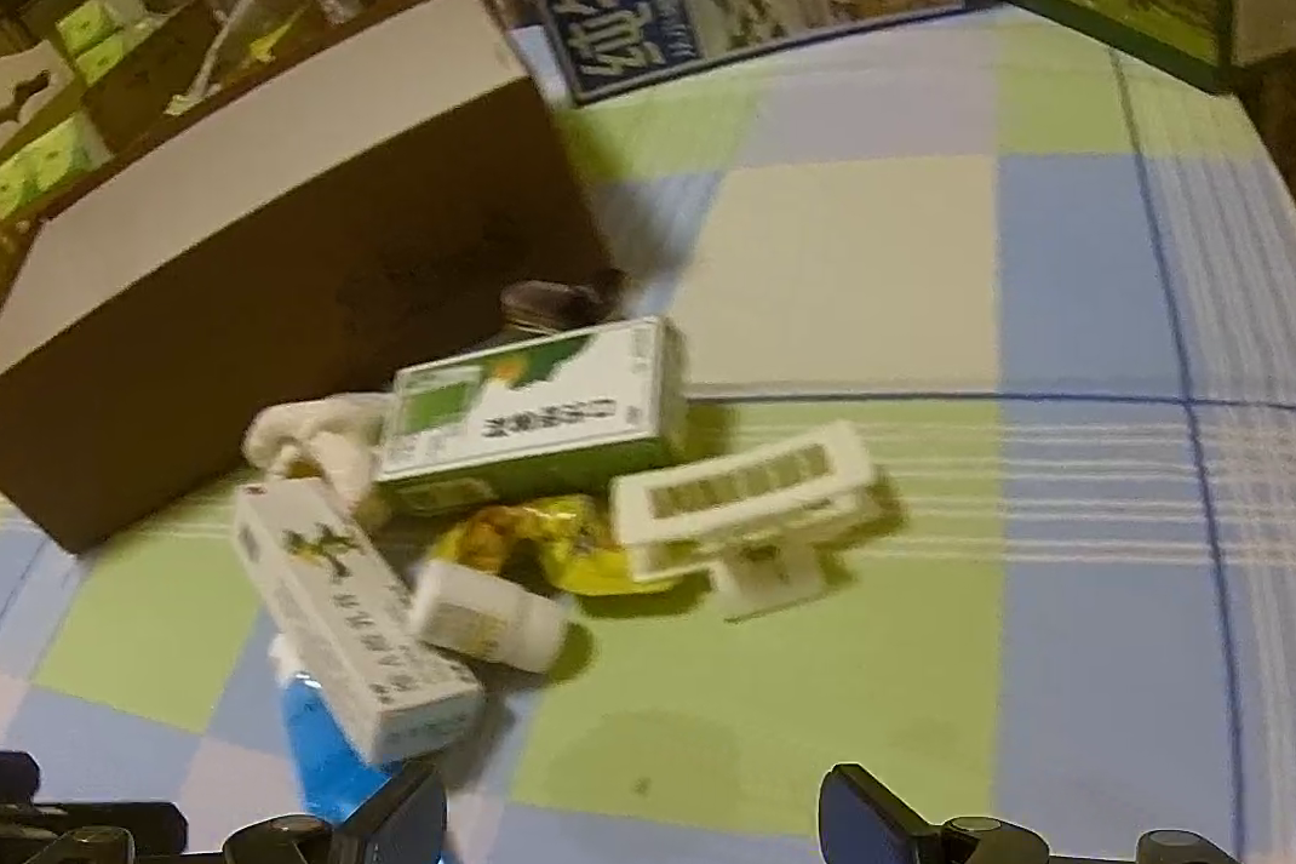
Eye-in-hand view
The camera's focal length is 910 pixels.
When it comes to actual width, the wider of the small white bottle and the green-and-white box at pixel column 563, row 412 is the green-and-white box.
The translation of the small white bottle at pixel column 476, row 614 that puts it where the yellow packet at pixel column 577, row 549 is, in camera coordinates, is 3.0cm to the right, 2.1cm up and 3.4cm forward.
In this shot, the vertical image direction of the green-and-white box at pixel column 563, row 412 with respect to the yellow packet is up.
